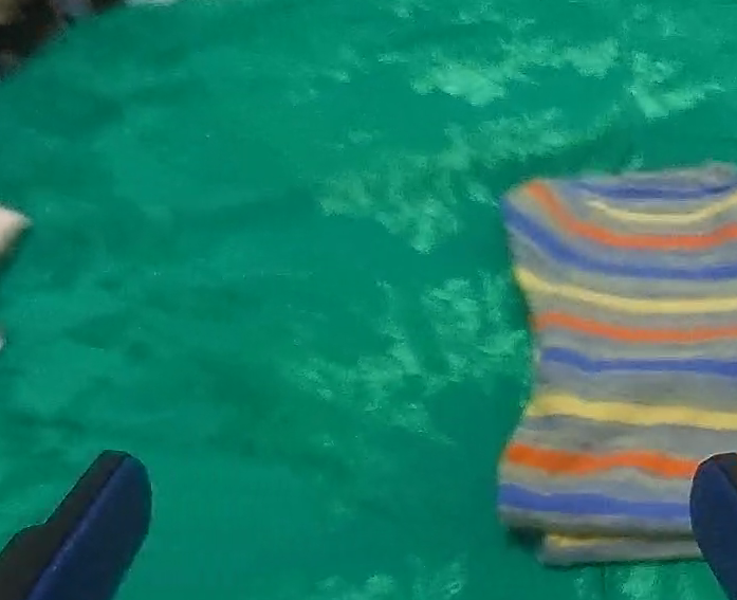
* **range delta the point at x=381, y=489 minus the point at x=109, y=486 (millimeters):** 220
* **closer to camera (the point at x=276, y=479 vs the point at x=317, y=347):** point at x=276, y=479
* **the point at x=551, y=301 range from camera (millimeters):** 349
